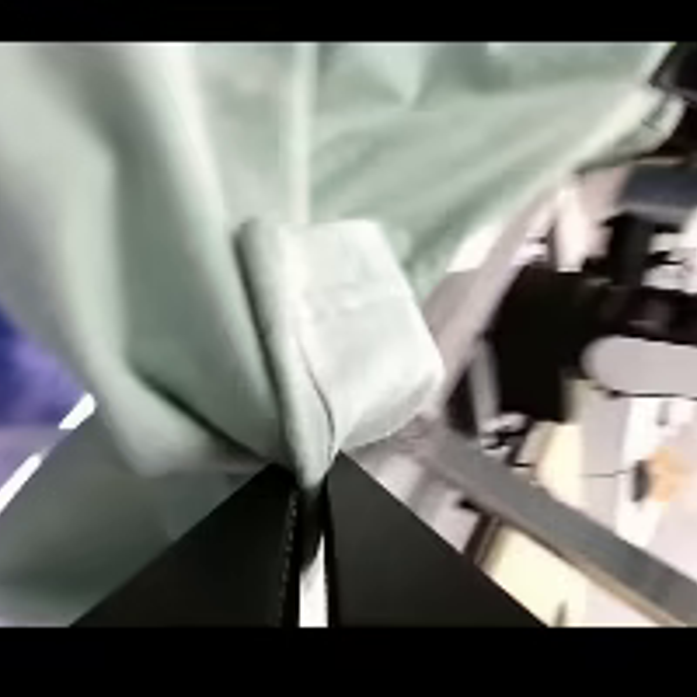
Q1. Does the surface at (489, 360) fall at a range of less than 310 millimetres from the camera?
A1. No.

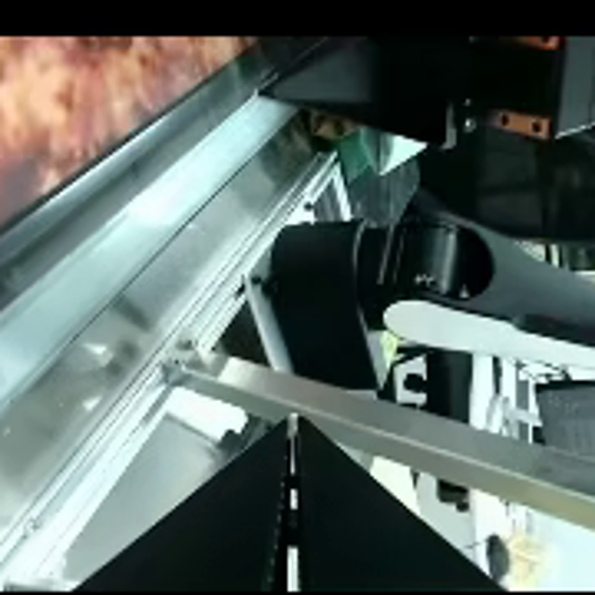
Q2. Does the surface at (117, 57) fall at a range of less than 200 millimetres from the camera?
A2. No.

